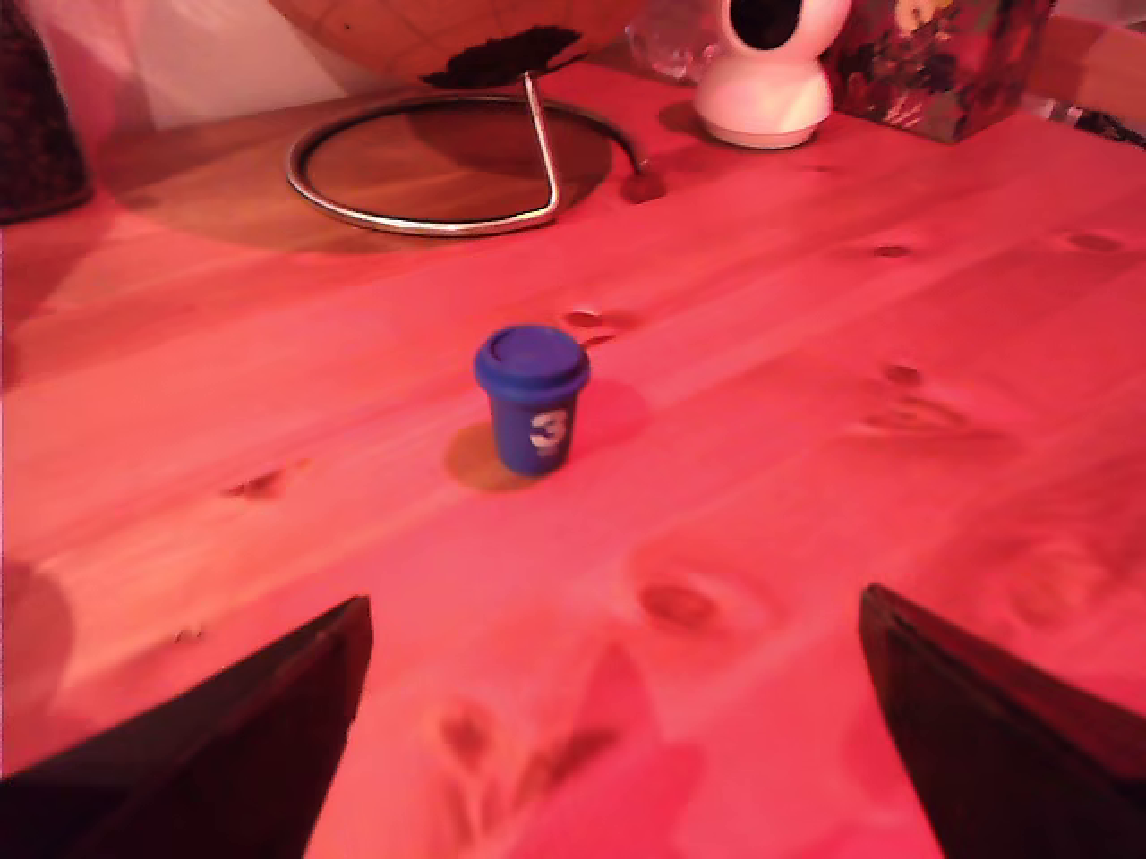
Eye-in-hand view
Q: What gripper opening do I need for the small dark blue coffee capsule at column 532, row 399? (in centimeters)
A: About 3.0 cm
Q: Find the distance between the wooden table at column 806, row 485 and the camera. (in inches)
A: About 10.4 in
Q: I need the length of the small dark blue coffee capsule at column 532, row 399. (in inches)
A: About 1.8 in
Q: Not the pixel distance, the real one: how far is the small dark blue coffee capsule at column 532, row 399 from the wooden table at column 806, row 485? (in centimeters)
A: About 9.6 cm
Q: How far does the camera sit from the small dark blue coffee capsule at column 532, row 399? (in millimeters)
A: About 235 mm
